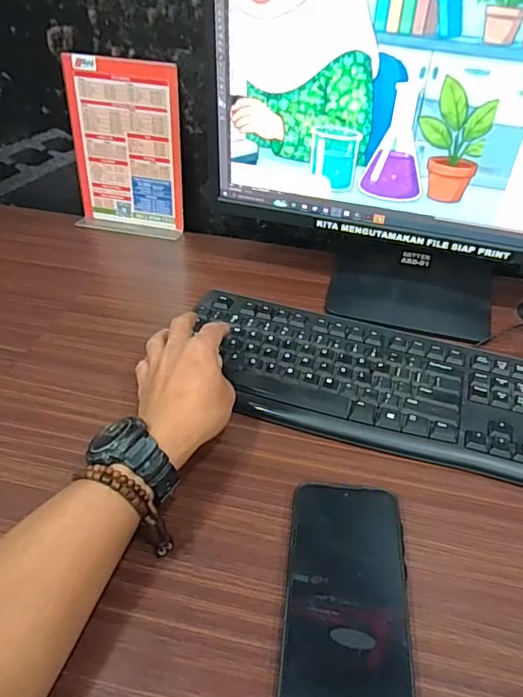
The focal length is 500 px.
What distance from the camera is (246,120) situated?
53.6 cm

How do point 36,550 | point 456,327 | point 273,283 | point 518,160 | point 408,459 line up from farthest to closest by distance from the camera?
point 273,283 > point 456,327 > point 518,160 > point 408,459 > point 36,550

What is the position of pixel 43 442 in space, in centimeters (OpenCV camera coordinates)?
(-18.6, 8.1, 44.5)

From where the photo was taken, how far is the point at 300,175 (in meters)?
0.550

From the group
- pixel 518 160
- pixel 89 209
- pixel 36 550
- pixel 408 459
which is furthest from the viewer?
pixel 89 209

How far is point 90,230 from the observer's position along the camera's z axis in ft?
2.411

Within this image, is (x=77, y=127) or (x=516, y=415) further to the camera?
(x=77, y=127)

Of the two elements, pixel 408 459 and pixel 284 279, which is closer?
pixel 408 459

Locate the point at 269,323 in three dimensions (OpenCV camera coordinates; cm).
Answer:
(1.0, -2.6, 53.6)

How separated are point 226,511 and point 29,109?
2.035 ft

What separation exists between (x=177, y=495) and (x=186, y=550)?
47 mm

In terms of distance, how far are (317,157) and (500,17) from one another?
0.202m

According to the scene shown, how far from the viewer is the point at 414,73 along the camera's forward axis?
18.07 inches

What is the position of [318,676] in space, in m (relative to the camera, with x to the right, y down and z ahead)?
(0.034, 0.193, 0.297)

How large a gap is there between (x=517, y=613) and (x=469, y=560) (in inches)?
1.69

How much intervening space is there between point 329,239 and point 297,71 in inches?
10.30

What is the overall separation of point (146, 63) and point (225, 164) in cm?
17.8

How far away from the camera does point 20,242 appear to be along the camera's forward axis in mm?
698

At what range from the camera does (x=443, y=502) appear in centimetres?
40.0

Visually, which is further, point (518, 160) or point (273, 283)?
point (273, 283)

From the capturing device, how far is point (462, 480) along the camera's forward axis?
416 millimetres

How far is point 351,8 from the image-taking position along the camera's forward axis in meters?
0.444

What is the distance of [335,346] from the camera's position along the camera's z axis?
509 millimetres
